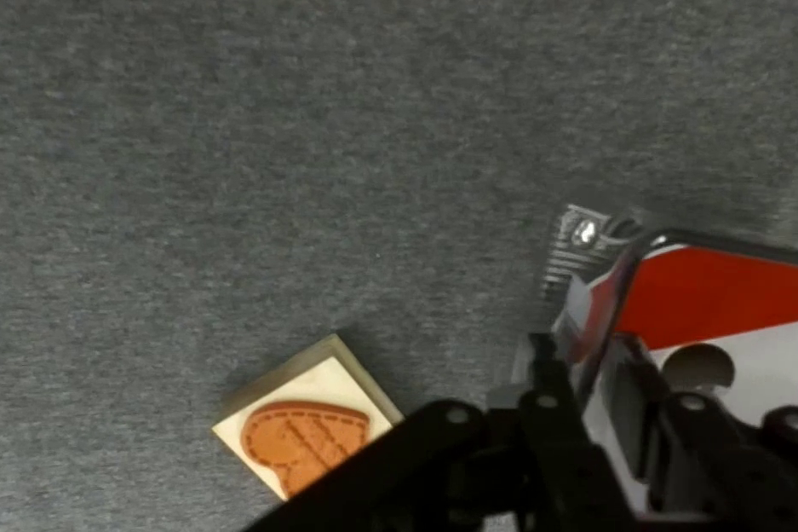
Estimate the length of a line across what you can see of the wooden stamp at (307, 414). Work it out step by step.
Actual span: about 5.1 cm
Edge pixels: (242, 460), (367, 373)
Span in the image = sqrt((367 - 242)^2 + (460 - 373)^2) = 152 px
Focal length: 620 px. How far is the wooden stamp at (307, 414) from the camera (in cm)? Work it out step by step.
Distance = focal length * actual span / span in the image = 620 * 5.1 / 152 = 20.8 cm
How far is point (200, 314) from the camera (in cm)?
21.4
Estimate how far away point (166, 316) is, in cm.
21.3
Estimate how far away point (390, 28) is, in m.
0.182
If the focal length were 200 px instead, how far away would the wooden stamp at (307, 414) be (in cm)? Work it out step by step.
Distance = focal length * actual span / span in the image = 200 * 5.1 / 152 = 6.7 cm
